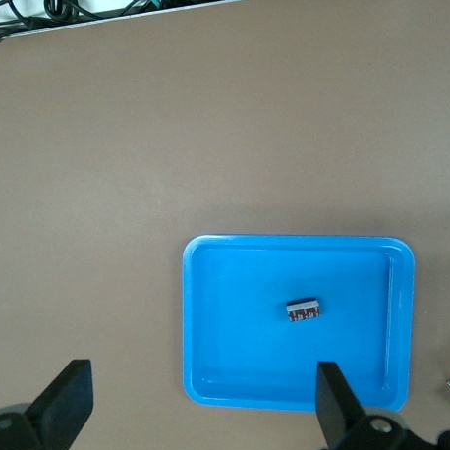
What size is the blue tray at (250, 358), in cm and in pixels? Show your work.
True size ~ 33.8 cm
Opposite edges: (183, 322), (411, 324)
Size in pixels = sqrt((411 - 183)**2 + (324 - 322)**2) = 228 px
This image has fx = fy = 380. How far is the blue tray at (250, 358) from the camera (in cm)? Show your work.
Depth = focal length * true size / size in pixels = 380 * 33.8 / 228 = 56.3 cm
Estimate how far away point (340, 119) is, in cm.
56.0
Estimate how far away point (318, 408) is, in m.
0.148
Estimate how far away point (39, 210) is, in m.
0.616
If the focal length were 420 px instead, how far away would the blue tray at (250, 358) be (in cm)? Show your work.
Depth = focal length * true size / size in pixels = 420 * 33.8 / 228 = 62.3 cm
